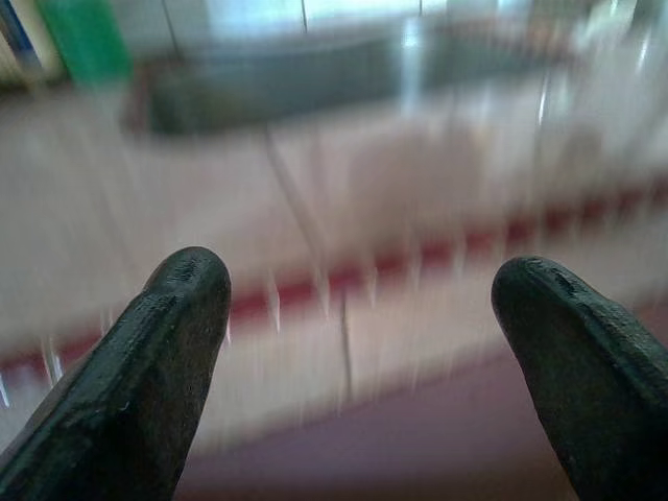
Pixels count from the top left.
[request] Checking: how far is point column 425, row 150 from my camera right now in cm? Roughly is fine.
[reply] 23 cm.
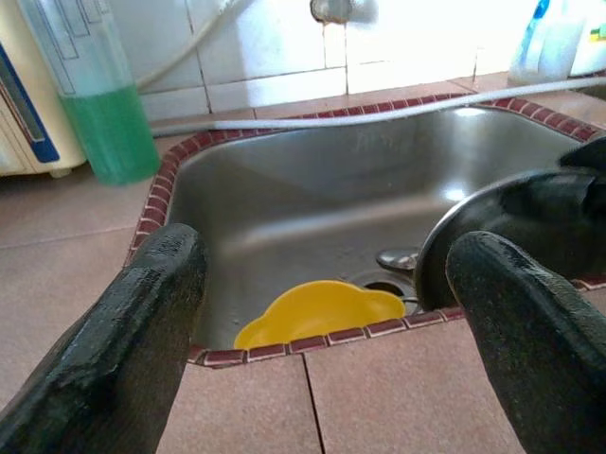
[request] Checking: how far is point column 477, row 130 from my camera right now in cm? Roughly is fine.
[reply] 48 cm.
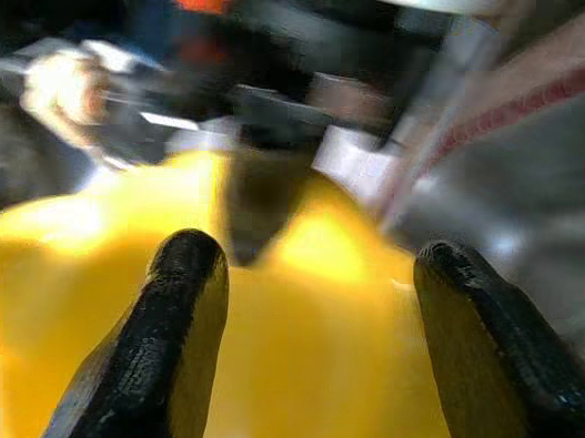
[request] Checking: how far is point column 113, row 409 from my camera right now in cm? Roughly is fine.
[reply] 5 cm.
